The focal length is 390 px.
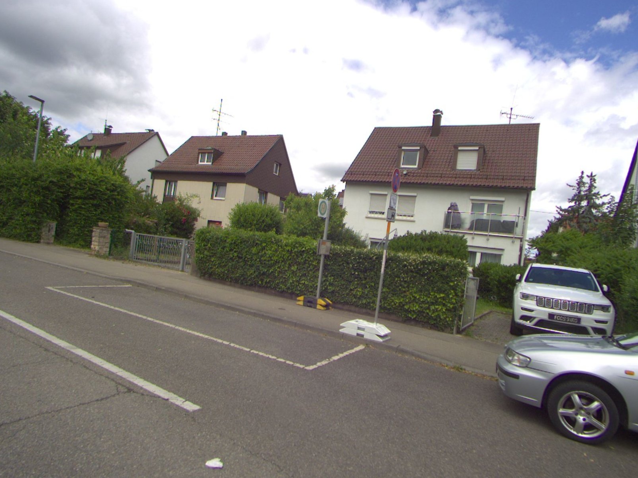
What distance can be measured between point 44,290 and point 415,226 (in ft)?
64.2

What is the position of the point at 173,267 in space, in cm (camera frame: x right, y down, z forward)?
(-604, 113, 1619)

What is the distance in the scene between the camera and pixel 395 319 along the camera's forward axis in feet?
29.2

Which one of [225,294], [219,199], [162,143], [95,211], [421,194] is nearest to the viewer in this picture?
[225,294]

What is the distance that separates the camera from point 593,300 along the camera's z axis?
8227 millimetres

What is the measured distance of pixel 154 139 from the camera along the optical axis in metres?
40.4

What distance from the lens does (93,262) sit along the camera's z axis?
13.0 meters

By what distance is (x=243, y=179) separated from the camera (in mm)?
29241

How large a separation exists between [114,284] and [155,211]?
13420 mm

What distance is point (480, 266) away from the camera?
61.4 feet

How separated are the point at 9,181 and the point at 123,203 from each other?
177 inches

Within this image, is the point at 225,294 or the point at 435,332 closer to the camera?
the point at 435,332

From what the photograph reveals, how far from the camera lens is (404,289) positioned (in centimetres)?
869

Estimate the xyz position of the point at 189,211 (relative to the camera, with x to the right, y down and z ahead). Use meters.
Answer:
(-9.19, -1.84, 27.77)

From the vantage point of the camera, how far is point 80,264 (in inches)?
485

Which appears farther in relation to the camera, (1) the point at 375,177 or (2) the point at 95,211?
(1) the point at 375,177

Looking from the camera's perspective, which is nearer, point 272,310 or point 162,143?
point 272,310

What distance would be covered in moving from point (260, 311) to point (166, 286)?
3.02 meters

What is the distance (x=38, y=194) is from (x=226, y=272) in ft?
35.9

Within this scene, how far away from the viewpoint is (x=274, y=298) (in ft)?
33.5

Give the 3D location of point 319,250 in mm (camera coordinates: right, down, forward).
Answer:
(8, 270, 9358)

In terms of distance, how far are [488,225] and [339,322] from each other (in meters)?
14.9

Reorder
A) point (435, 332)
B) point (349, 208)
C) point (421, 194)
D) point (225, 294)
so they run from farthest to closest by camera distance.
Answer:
point (349, 208) > point (421, 194) > point (225, 294) > point (435, 332)
